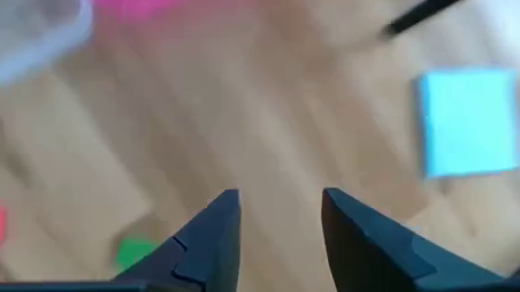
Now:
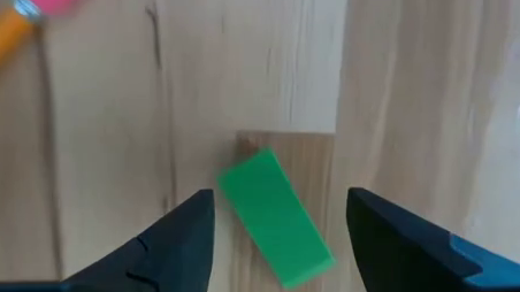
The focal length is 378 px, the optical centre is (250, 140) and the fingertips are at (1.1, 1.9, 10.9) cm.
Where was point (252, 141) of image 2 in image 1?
[119, 234]
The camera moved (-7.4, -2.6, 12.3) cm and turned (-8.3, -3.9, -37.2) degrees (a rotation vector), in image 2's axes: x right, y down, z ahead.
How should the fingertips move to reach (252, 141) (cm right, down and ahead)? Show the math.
Match in image 1: (119, 234)
Lens distortion: small
With the camera's turn undone = (119, 234) rotated by (8.3, 3.9, 37.2) degrees = (134, 93)
Disparity in x = 134 - 252 = -118 px
Pixels from centre = 134 - 250 = -116 px
Depth = (focal length × move right - pixels from centre × move ahead) / disparity = (378 × (-7.4) - (-116) × 12.3) / (-118) = (-2797.2 - (-1426.8)) / (-118) = -1370.4 / (-118) = 11.6 cm
Right of the camera = (x - centre x) × depth / focal length = (252 - 250) × 11.6 / 378 = 0.1 cm
Down from the camera = (y - centre y) × depth / focal length = (141 - 140) × 11.6 / 378 = 0.0 cm
From the fingertips = (right, down, depth) - fingertips = (0.1, 0.0, 11.6) - (1.1, 1.9, 10.9) = (-1.0, -1.9, 0.7) cm
Between the fingers? maybe
